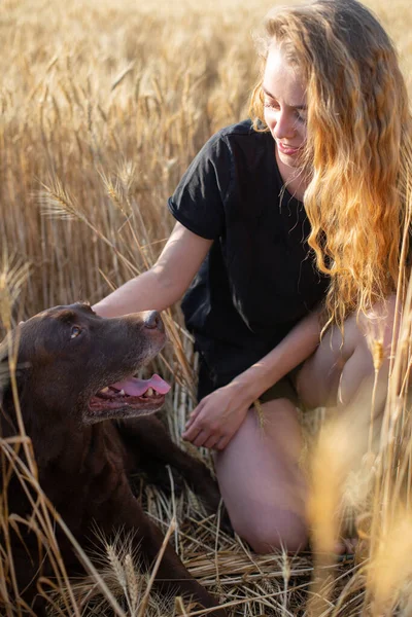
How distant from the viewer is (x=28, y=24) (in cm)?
775

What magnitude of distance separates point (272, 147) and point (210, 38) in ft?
23.4

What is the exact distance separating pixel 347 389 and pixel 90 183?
5.87ft

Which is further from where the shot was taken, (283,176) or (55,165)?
(55,165)

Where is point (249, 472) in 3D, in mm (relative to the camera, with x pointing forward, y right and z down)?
(2699, 162, 607)

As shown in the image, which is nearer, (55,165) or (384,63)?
(384,63)

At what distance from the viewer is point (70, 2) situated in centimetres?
1091

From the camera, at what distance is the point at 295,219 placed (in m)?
2.60

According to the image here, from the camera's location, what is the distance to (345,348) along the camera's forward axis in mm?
2656

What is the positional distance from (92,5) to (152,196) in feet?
27.4

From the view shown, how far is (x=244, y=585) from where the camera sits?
2.43 m

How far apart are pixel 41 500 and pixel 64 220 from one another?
231 cm

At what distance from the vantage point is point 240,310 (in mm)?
2750

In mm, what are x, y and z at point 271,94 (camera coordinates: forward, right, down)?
(2281, 204, -671)

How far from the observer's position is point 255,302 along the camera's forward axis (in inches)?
107

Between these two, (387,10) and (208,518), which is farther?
(387,10)

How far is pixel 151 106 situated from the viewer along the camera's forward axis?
403 cm

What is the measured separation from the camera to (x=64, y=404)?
7.21 ft

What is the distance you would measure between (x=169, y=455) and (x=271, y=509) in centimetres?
59

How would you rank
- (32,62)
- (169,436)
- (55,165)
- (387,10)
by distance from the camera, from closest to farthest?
(169,436) < (55,165) < (32,62) < (387,10)

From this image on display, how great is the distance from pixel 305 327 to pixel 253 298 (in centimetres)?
23

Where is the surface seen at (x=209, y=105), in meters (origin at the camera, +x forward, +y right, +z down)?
(4.60, 0.02, -1.28)

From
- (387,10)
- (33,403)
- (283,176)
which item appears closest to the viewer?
(33,403)
